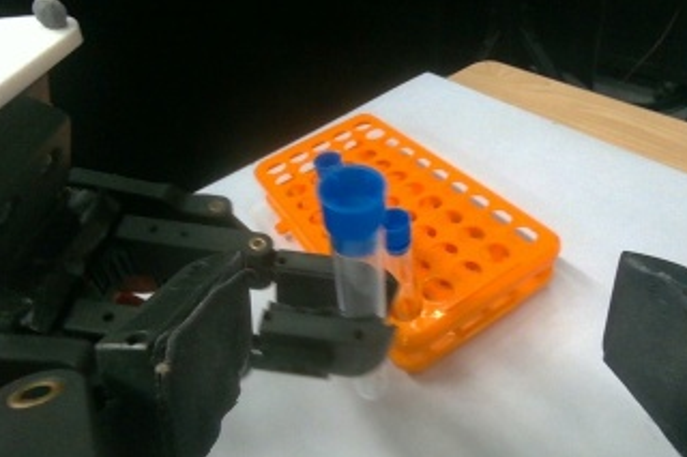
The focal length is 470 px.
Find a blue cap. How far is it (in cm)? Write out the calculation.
Pixel: (353, 185)
Edges: (351, 166), (351, 254)
Size in pixels = 254 - 166 = 88 px
Real size ~ 2.1 cm
Depth = focal length * real size / size in pixels = 470 * 2.1 / 88 = 11.2 cm
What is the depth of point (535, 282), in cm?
30.0
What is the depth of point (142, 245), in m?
0.148
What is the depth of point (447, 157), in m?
0.449
